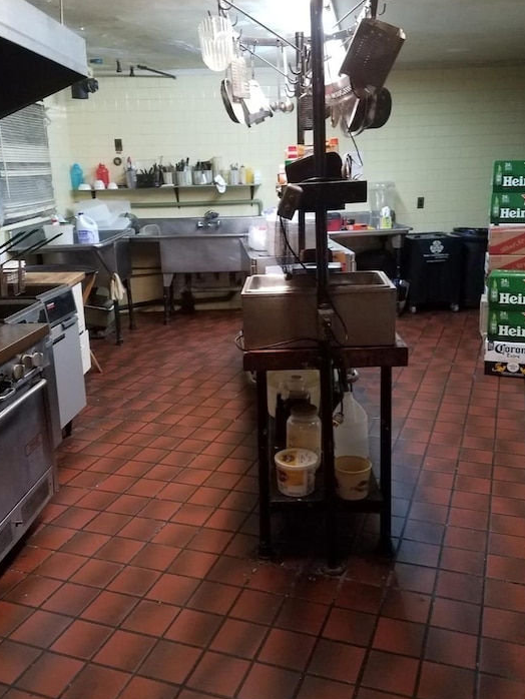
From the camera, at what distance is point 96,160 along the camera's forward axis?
18.1 feet

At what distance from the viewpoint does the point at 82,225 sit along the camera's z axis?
4.63m

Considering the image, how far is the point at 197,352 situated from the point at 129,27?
2.37 meters

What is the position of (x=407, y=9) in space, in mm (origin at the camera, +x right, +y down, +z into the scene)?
(943, -2216, 3639)

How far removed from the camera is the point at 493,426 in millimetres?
3085

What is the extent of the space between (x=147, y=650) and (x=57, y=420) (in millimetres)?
1038

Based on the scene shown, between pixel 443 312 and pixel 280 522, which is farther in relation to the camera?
pixel 443 312

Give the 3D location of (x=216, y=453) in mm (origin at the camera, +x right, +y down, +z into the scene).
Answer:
(-224, 509, 2890)

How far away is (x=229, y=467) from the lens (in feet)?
9.04

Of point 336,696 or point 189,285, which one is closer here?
point 336,696

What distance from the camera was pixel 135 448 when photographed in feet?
9.78

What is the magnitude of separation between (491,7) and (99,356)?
12.0 ft

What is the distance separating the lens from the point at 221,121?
17.9 ft

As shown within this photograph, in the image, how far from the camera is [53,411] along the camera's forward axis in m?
2.36

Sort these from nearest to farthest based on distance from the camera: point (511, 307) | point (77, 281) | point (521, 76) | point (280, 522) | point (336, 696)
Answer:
point (336, 696) < point (280, 522) < point (77, 281) < point (511, 307) < point (521, 76)

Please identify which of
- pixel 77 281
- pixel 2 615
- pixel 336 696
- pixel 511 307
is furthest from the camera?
pixel 511 307

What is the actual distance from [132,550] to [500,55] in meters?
5.18

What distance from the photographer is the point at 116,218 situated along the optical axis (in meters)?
5.42

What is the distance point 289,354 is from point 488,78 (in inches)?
197

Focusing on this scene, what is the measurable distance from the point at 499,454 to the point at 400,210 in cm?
369

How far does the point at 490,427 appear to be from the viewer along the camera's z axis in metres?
3.07

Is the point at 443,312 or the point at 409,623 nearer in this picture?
the point at 409,623

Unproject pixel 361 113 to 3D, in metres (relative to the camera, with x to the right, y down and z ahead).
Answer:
(0.34, -0.82, 1.97)
